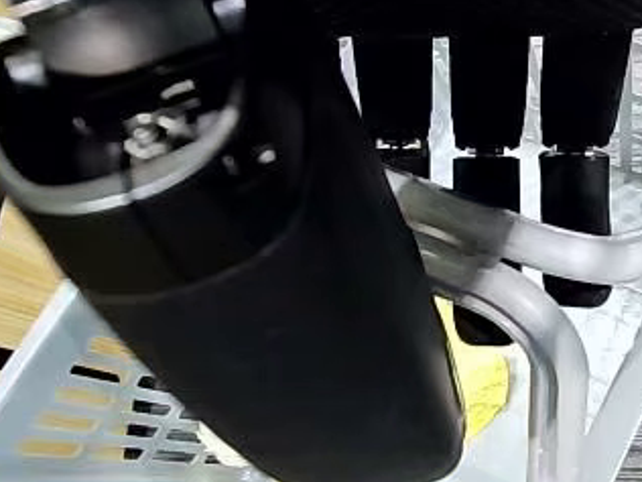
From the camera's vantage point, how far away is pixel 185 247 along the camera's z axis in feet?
0.208

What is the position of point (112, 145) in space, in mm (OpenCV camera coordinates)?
(-20, -9, 65)

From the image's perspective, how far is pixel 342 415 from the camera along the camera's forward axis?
0.089 meters

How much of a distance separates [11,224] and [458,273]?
0.506 meters

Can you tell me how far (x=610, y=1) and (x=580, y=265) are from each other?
5.1cm

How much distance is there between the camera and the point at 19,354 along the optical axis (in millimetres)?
339

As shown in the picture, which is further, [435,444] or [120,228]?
[435,444]

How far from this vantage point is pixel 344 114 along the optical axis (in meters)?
0.068

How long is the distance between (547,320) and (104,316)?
73 millimetres

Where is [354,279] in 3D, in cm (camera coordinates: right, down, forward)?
(0.4, 0.5, 7.3)

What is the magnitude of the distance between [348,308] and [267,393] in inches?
0.68

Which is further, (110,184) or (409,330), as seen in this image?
(409,330)

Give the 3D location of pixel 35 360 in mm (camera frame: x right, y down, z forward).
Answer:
(-134, 57, 330)

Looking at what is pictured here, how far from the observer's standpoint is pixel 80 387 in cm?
35.0

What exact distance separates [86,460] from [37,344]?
73 mm

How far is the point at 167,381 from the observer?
0.276 ft

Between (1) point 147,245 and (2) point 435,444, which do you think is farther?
(2) point 435,444

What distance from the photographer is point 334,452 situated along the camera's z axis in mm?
96

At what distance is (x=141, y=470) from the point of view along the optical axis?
0.385 m

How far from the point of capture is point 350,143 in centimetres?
6.9

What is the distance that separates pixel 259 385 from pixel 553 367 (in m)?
0.062
